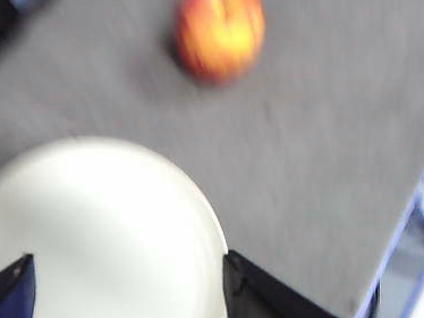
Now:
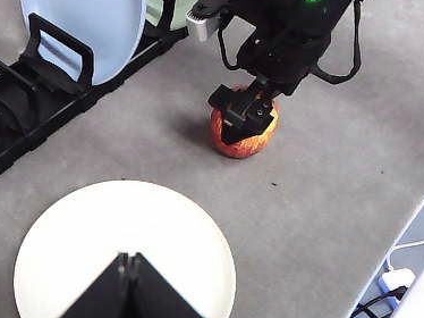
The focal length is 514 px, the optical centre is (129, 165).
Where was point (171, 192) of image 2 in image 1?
[136, 149]
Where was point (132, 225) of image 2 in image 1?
[90, 201]
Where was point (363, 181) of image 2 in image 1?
[381, 93]
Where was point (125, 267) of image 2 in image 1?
on the gripper
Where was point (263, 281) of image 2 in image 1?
[262, 251]
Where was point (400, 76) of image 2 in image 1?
out of view
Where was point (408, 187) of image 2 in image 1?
out of view
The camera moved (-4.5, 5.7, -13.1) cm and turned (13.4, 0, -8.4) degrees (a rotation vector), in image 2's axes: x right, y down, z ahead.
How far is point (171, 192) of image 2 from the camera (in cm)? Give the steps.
Same point in image 1: (136, 149)
Lens distortion: small
Corrected for the turn = (136, 149) rotated by (-13.4, 0, 8.4) degrees = (129, 271)
Shift in y = 271 - 192 = 79 px
Pixels from centre = 271 - 165 = 106 px
Depth = (focal length * move down - pixels from centre * move ahead) / shift = (514 * 5.7 - 106 * (-13.1)) / 79 = (2929.8 - (-1388.6)) / 79 = 4318.4 / 79 = 54.7 cm
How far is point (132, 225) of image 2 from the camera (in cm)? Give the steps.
Same point in image 1: (90, 201)
Lens distortion: small
Corrected for the turn = (90, 201) rotated by (-13.4, 0, 8.4) degrees = (74, 319)
Shift in y = 319 - 225 = 94 px
Pixels from centre = 319 - 165 = 154 px
Depth = (focal length * move down - pixels from centre * move ahead) / shift = (514 * 5.7 - 154 * (-13.1)) / 94 = (2929.8 - (-2017.4)) / 94 = 4947.2 / 94 = 52.6 cm
